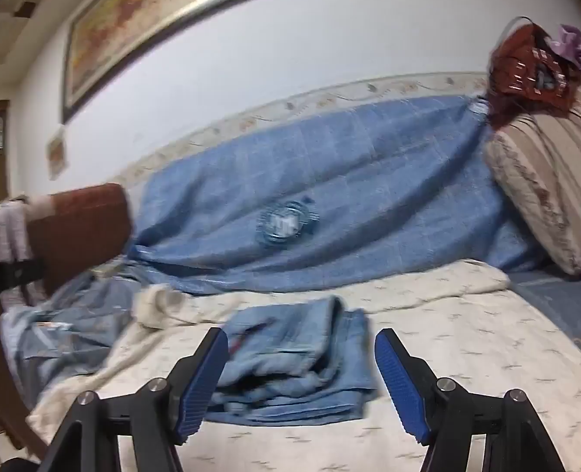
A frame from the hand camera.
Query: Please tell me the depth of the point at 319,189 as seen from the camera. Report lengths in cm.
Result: 65.9
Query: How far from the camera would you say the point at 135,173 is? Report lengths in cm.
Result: 115.0
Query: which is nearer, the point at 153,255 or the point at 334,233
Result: point at 334,233
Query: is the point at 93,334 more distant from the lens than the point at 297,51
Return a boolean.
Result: false
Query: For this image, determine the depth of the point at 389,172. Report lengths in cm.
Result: 60.9
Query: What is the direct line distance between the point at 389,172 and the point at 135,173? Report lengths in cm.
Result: 115.7
